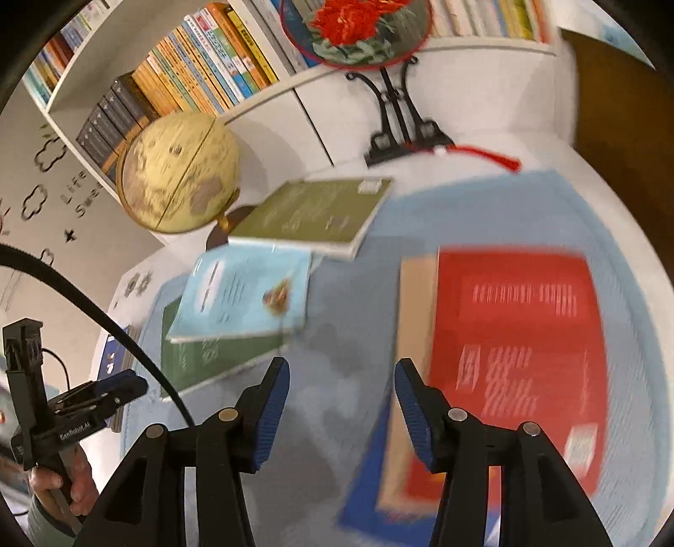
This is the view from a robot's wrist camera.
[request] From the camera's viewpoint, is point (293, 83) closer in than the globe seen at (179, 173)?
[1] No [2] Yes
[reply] 1
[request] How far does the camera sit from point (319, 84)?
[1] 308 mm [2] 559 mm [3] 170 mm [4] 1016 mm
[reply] 1
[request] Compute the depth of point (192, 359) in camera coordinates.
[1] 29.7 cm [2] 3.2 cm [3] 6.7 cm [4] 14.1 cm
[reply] 1
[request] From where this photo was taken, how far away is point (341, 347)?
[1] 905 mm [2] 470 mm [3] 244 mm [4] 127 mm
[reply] 3
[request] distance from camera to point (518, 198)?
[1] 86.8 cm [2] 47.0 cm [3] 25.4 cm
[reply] 3
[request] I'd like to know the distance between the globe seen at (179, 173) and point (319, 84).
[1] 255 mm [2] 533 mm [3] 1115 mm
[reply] 1
